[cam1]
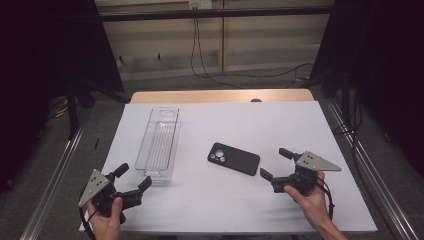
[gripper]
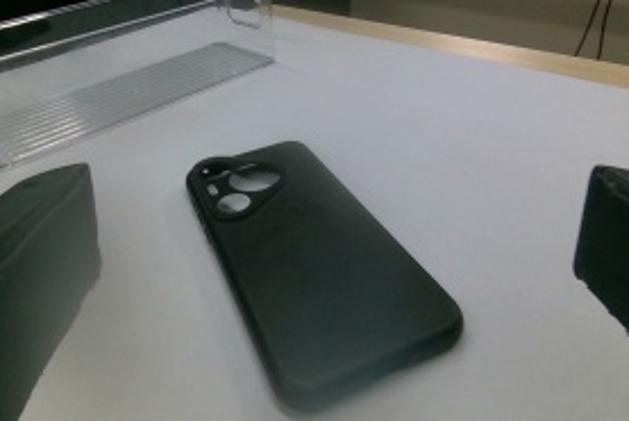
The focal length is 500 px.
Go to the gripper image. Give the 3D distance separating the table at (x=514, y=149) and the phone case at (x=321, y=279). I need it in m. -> 0.163
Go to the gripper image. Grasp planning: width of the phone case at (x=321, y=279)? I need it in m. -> 0.074
